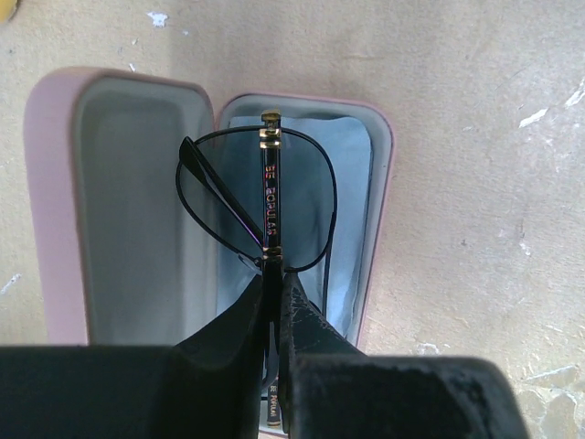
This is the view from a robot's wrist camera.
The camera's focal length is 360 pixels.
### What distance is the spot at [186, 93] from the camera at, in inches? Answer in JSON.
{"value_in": 5.1}

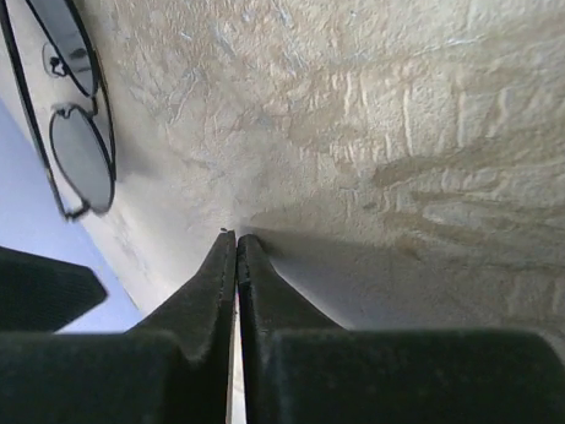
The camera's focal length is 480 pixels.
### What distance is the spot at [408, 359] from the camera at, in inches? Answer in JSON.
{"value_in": 1.3}

